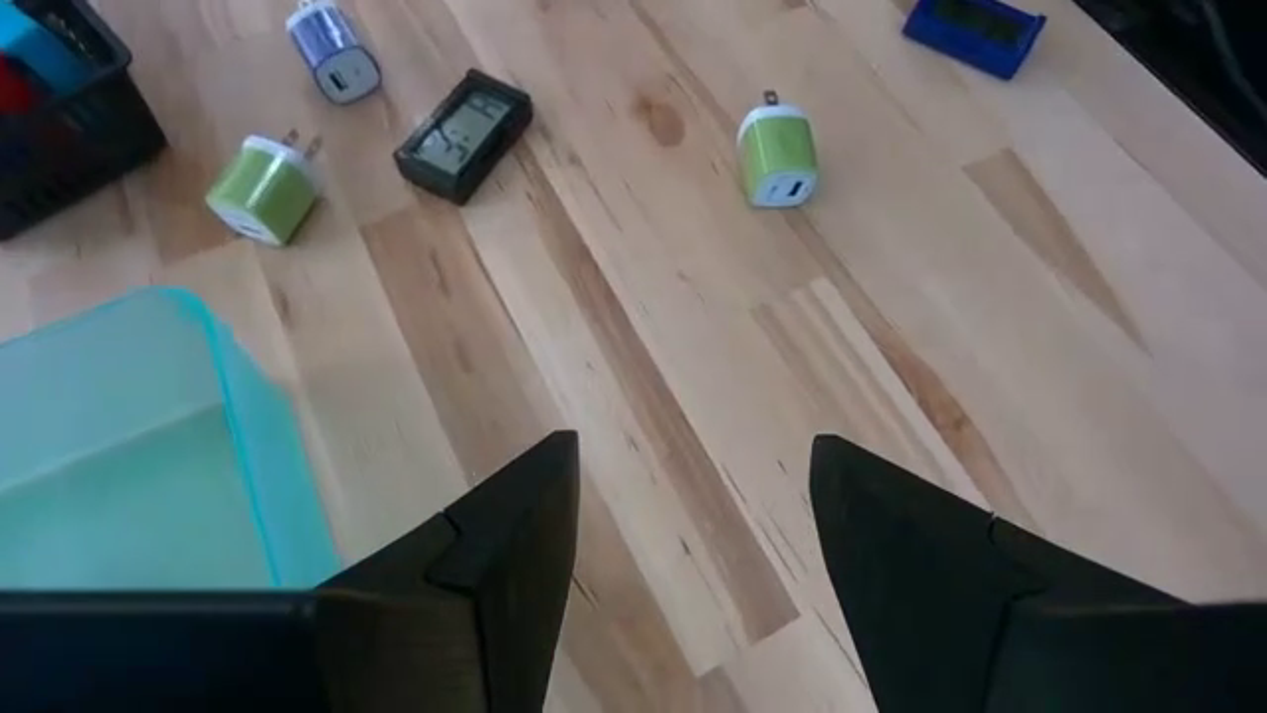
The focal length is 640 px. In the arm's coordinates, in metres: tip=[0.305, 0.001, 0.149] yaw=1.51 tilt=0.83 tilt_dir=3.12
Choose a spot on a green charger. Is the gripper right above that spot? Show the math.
Green charger: pixel (777, 155)
Going straight down, the gripper lands at: (682, 594)
Error right in the picture: about 0.046 m
Error up in the picture: about 0.173 m
Picture right, in the arm's axes = (cos(yaw), sin(yaw)) = (cos(1.51), sin(1.51)) = (0.061, 0.998)
Picture up, in the arm's axes = (-sin(yaw), cos(yaw)) = (-0.998, 0.061)
Move = error right * picture right + error up * picture up = 0.046 * (0.061, 0.998) + 0.173 * (-0.998, 0.061) = (-0.170, 0.056) m
Goal = tip + move = (0.305, 0.001) + (-0.170, 0.056) = (0.135, 0.057) m
Distance to move = sqrt((-0.170)^2 + 0.056^2) = 0.179 m
Lined up (within 0.02 m)? 0.179 >= 0.02, so no
